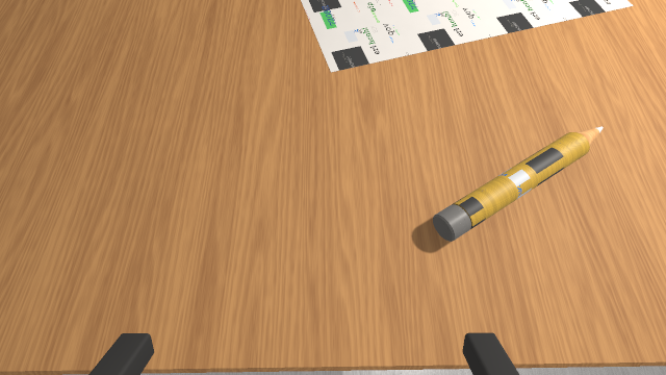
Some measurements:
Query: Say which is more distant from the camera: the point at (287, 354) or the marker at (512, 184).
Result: The marker at (512, 184)
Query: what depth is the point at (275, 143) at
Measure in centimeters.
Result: 23.7 centimeters
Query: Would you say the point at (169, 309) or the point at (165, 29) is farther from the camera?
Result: The point at (165, 29)
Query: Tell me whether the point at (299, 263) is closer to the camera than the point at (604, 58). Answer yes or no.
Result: Yes
